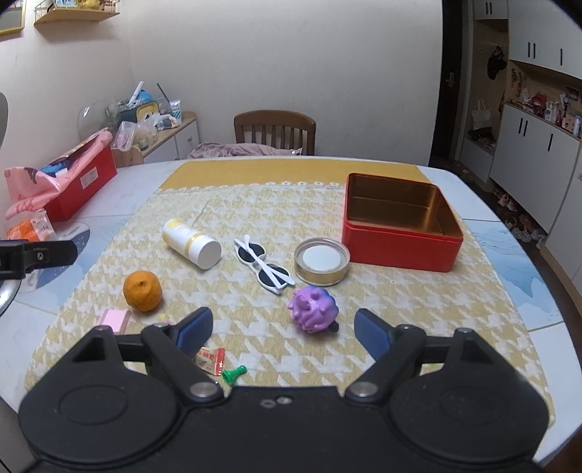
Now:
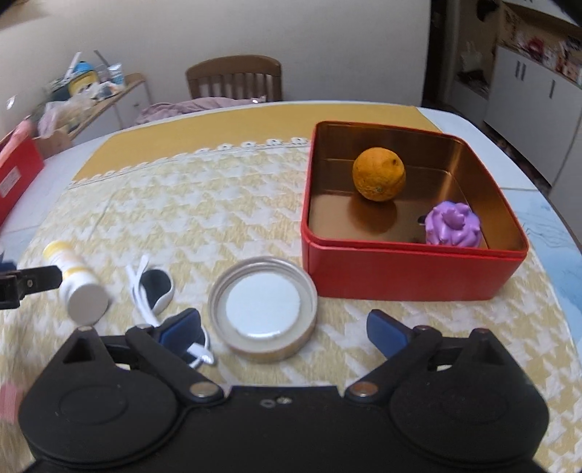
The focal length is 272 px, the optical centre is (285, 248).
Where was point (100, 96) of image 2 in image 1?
[160, 125]
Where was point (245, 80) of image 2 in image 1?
[284, 132]
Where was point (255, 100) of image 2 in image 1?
[293, 151]
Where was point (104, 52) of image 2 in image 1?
[164, 87]
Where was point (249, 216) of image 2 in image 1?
[307, 223]
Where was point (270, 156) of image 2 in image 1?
[316, 192]
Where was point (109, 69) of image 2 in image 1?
[170, 104]
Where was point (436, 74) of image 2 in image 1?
[448, 133]
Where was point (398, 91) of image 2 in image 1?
[410, 150]
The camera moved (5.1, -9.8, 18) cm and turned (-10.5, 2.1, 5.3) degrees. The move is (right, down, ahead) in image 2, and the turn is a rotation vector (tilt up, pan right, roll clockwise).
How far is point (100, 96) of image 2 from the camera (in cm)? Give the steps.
In image 1: (160, 125)
Lens distortion: too large to triangulate
Estimated depth ≈ 75.1 cm
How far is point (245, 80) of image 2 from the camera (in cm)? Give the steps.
In image 1: (284, 132)
Lens distortion: too large to triangulate
Estimated depth ≈ 94.8 cm
